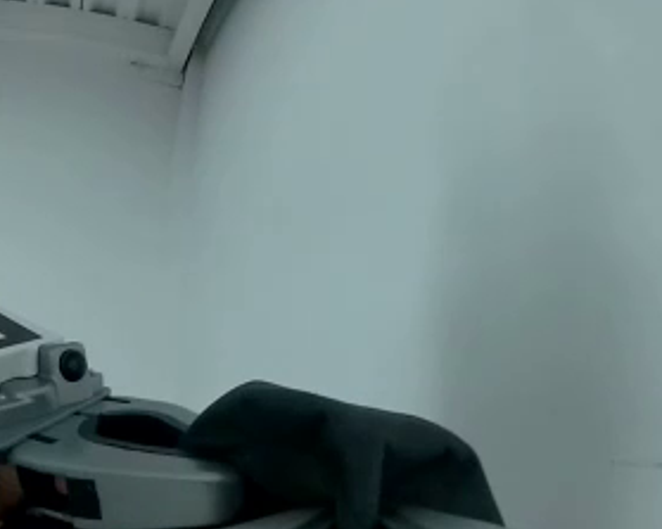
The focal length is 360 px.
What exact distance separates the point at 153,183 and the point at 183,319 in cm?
66.2

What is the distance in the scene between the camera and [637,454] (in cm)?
21.5

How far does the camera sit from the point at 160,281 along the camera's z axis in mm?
1457

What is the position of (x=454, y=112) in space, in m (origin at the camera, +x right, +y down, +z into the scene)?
(0.158, -0.204, 0.446)

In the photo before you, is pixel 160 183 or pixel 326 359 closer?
pixel 326 359

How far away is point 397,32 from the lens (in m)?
0.563

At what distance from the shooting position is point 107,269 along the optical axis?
1406 mm

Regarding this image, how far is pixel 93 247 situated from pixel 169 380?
0.646 metres

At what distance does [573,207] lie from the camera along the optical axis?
0.305 metres

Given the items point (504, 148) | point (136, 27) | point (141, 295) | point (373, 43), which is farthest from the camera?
point (136, 27)

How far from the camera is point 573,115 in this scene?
31.1cm

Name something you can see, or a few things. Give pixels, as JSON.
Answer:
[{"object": "backpack", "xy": [335, 440]}]

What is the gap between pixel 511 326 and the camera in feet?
1.130

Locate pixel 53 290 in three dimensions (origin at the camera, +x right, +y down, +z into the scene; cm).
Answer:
(-115.0, 7.5, 131.0)

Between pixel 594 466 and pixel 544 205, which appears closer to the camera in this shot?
pixel 594 466

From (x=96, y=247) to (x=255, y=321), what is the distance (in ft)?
3.310

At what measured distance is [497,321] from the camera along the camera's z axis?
0.360 m

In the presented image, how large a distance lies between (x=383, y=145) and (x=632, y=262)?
400mm
